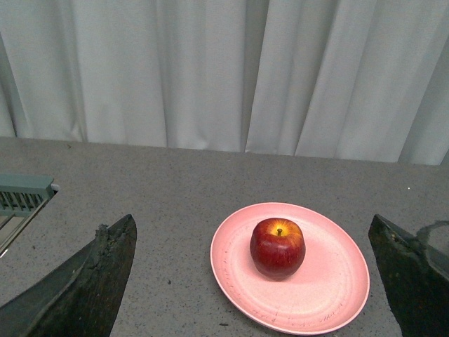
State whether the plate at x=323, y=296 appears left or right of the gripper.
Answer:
I'd say right.
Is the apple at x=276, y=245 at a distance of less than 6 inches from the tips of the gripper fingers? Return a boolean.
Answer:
False
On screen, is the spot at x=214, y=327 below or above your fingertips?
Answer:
The spot at x=214, y=327 appears below the fingertips in the frame.
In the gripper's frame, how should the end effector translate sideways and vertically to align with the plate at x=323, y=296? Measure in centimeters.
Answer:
Shift 12.5 centimeters to the right and 26.8 centimeters down.
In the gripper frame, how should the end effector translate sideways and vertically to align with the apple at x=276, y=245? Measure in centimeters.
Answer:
Aligning the claw with the apple at x=276, y=245 in gripper coordinates takes 5.8 centimeters to the right and 19.5 centimeters down.
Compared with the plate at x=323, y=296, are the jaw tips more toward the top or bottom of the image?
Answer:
The jaw tips are closer to the top edge than the plate at x=323, y=296.
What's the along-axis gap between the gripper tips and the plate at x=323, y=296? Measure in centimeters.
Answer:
16.4 centimeters ahead.
